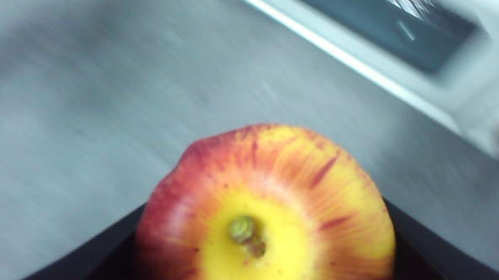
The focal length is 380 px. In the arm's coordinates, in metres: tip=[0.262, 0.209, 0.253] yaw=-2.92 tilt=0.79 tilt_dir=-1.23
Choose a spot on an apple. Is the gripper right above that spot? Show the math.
Apple: pixel (264, 225)
Where the gripper would land: (265, 210)
Error right in the picture ≈ 0.004 m
Error up in the picture ≈ -0.010 m
Picture right, in the arm's axes = (cos(yaw), sin(yaw)) = (cos(-2.92), sin(-2.92)) = (-0.976, -0.220)
Picture up, in the arm's axes = (-sin(yaw), cos(yaw)) = (0.220, -0.976)
Move = error right · picture right + error up · picture up = 0.004 · (-0.976, -0.220) + (-0.010) · (0.220, -0.976) = (-0.006, 0.009) m
Goal = tip + move = (0.262, 0.209) + (-0.006, 0.009) = (0.256, 0.218) m
Distance to move = √((-0.006)² + 0.009²) = 0.011 m
Lined up (within 0.02 m)? 0.011 < 0.02, so yes
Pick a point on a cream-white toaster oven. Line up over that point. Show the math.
Cream-white toaster oven: pixel (459, 86)
Where the gripper would land: (265, 210)
Error right in the picture ≈ 0.131 m
Error up in the picture ≈ 0.116 m
Picture right, in the arm's axes = (cos(yaw), sin(yaw)) = (cos(-2.92), sin(-2.92)) = (-0.976, -0.220)
Picture up, in the arm's axes = (-sin(yaw), cos(yaw)) = (0.220, -0.976)
Move = error right · picture right + error up · picture up = 0.131 · (-0.976, -0.220) + 0.116 · (0.220, -0.976) = (-0.102, -0.142) m
Goal = tip + move = (0.262, 0.209) + (-0.102, -0.142) = (0.160, 0.067) m
Distance to move = √((-0.102)² + (-0.142)²) = 0.175 m
Lined up before the move (within 0.02 m)? 0.175 ≥ 0.02, so no
